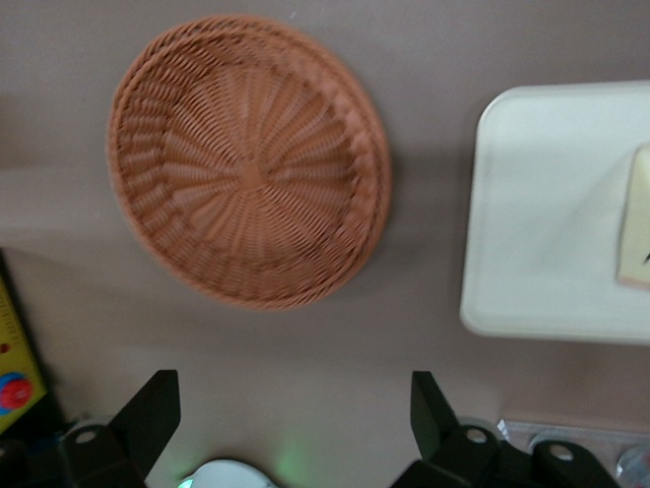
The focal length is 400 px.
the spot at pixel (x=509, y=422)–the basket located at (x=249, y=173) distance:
18.1 in
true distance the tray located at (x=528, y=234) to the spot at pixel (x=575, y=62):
6.5 in
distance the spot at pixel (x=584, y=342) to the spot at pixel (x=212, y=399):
20.1 in
